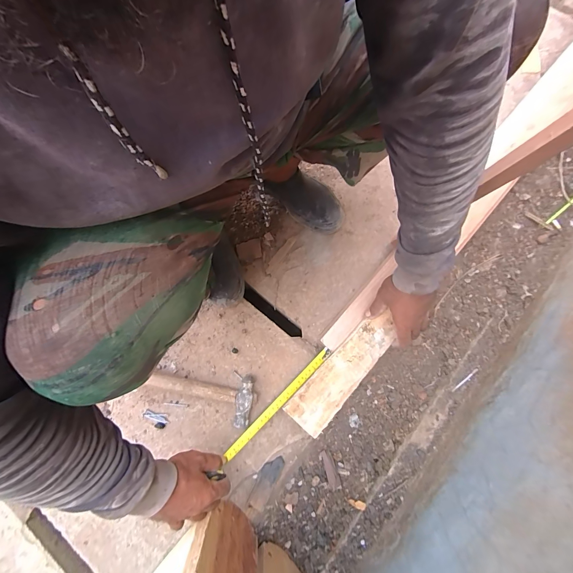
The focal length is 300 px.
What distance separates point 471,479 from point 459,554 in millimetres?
107

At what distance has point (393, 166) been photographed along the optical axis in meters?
0.390

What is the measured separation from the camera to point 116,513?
14.83 inches

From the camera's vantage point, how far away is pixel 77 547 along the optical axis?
0.556 m

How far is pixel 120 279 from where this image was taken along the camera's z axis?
255mm

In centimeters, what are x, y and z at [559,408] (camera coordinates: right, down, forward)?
(39.1, 17.4, 42.4)

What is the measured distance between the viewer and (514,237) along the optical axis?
711mm

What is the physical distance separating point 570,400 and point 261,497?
0.530m

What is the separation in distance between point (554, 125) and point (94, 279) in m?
0.469

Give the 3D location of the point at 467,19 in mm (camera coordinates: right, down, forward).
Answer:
(128, -189, 208)

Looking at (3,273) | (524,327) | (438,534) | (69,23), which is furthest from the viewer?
(524,327)

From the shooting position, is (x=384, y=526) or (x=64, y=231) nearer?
(x=64, y=231)

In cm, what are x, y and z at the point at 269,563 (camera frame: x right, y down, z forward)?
(-3.0, 47.8, 51.0)

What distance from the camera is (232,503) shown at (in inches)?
22.37

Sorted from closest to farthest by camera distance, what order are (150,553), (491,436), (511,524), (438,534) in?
(511,524)
(438,534)
(491,436)
(150,553)

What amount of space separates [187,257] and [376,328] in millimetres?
400

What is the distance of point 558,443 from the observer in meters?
0.387

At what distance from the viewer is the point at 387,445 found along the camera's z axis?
612 millimetres

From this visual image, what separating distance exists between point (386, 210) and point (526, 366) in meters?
0.422

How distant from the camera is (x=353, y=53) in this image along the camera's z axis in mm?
369

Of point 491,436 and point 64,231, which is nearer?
point 64,231

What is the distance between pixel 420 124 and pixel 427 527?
588 mm
